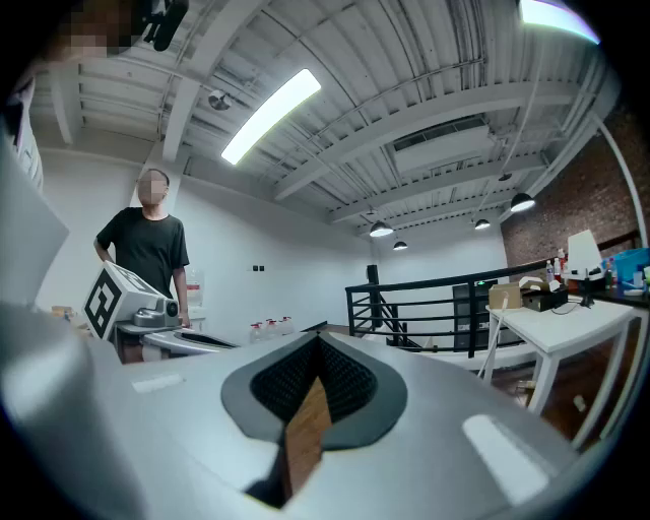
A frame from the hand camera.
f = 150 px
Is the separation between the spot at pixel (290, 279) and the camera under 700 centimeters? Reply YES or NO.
YES.
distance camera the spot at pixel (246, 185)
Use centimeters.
Looks like 236.4 centimeters.
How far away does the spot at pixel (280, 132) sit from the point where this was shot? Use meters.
Around 1.595 meters.
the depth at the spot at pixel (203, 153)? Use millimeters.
Estimated at 1725 millimeters.
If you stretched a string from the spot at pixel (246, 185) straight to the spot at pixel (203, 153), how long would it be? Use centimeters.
I'd say 86.5 centimeters.
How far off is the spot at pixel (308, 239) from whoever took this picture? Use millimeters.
Looks like 3503 millimeters.
